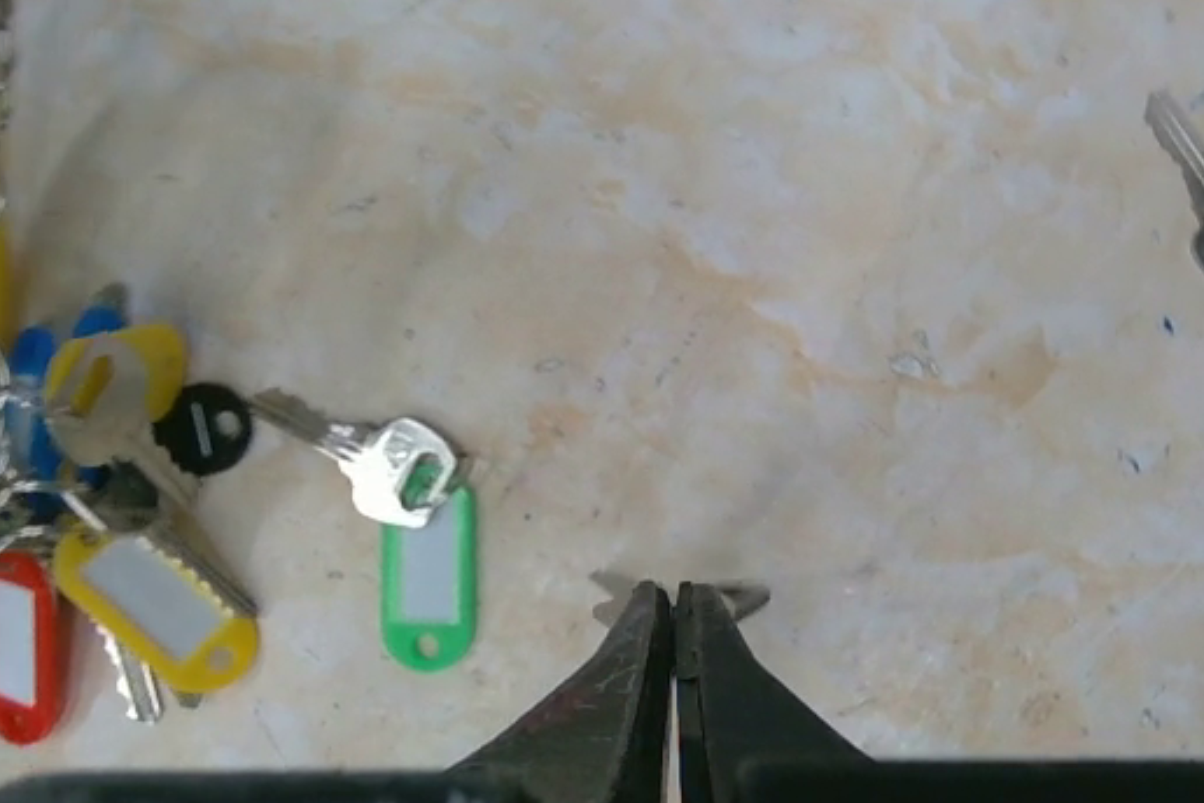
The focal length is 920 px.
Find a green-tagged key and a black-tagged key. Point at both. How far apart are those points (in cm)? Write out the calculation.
Green-tagged key: pixel (428, 561), depth ≈ 21.7 cm
Black-tagged key: pixel (204, 433), depth ≈ 21.7 cm
Gap across the image ≈ 6.2 cm
Depth gap = 21.7 − 21.7 = 0.0 cm
Straight-line distance = √(gap across the image² + depth gap²) = √(6.2² + 0.0²) = 6.2 cm
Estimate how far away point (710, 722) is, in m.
0.088
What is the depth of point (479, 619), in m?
0.218
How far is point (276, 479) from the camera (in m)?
0.219
